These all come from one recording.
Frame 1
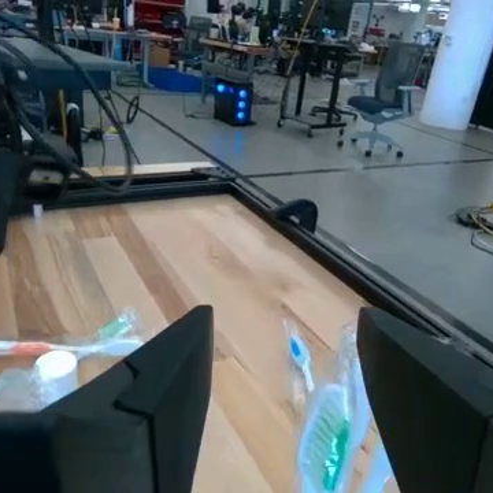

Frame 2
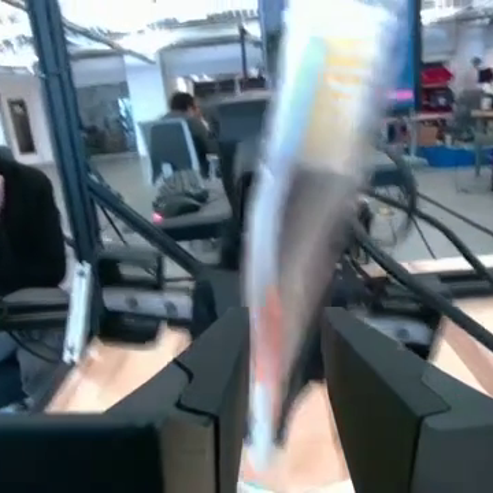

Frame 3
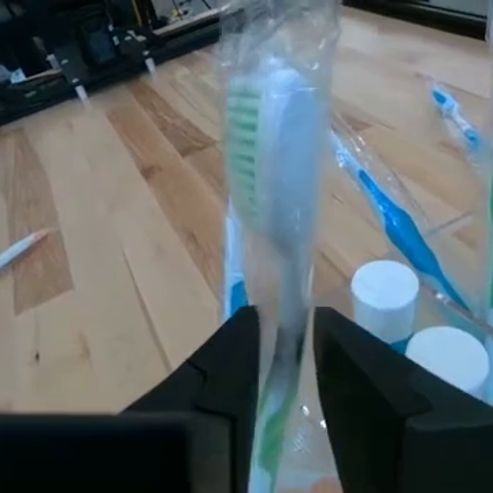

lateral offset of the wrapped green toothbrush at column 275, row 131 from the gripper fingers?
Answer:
Left by 0.4 cm.
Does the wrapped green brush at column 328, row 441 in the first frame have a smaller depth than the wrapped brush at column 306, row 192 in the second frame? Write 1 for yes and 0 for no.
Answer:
0
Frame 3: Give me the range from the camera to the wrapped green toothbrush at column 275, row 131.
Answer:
8.6 cm.
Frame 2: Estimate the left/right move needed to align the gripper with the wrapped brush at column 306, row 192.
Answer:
Right by 0.4 cm.
